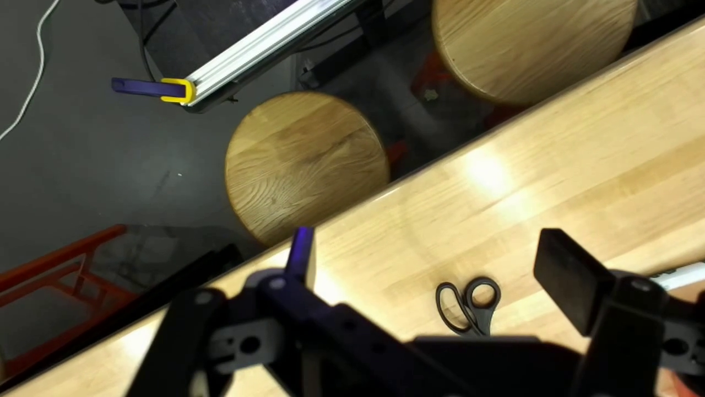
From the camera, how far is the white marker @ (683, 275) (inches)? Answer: 16.4
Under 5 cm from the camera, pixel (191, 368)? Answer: No
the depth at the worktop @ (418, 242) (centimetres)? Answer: 45.6
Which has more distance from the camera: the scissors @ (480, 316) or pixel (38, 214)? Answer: pixel (38, 214)
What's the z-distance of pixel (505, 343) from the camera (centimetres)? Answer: 9.4
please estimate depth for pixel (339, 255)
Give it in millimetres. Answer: 467
